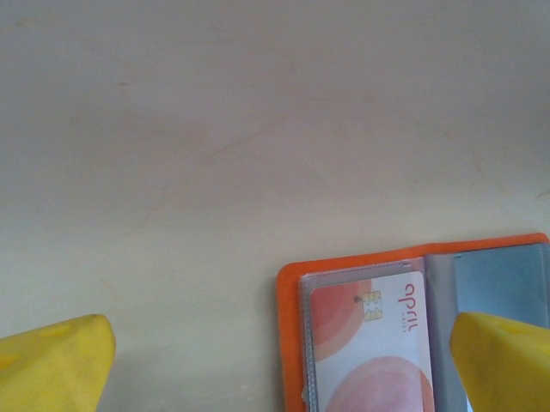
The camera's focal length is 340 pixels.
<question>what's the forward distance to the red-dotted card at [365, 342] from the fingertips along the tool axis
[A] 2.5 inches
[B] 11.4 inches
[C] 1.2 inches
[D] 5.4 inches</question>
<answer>C</answer>
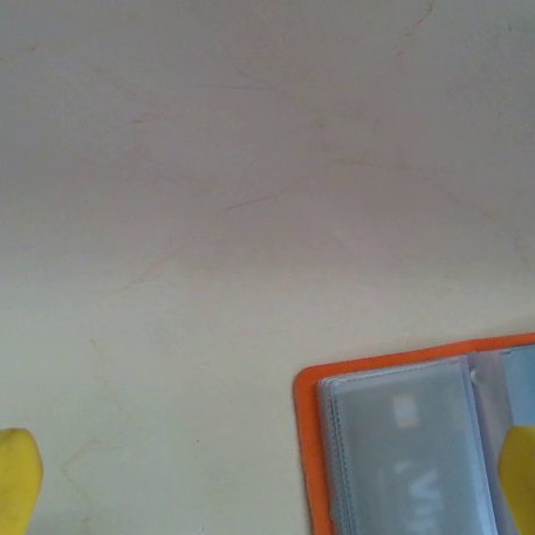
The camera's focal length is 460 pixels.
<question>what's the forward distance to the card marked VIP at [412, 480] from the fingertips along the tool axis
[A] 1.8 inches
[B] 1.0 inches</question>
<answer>A</answer>
